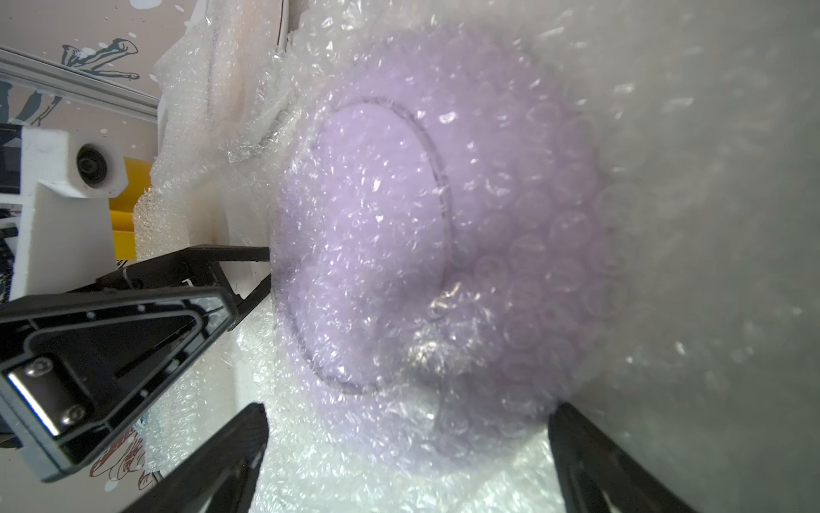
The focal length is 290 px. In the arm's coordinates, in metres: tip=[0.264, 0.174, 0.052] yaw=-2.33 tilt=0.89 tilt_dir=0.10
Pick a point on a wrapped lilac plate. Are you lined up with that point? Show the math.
Wrapped lilac plate: pixel (399, 243)
Where the gripper would land if it went straight down: (441, 401)
Offset right in the picture ≈ -0.011 m
Offset up in the picture ≈ 0.055 m
Picture right, in the arm's axes = (cos(yaw), sin(yaw)) = (cos(-2.33), sin(-2.33)) = (-0.688, -0.725)
Picture up, in the arm's axes = (-sin(yaw), cos(yaw)) = (0.725, -0.688)
Move = offset right × picture right + offset up × picture up = -0.011 × (-0.688, -0.725) + 0.055 × (0.725, -0.688) = (0.047, -0.030) m
Target = tip + move = (0.264, 0.174) + (0.047, -0.030) = (0.311, 0.144) m
Length of the move = √(0.047² + (-0.030)²) = 0.056 m
Lined up (within 0.02 m)? 0.056 ≥ 0.02, so no
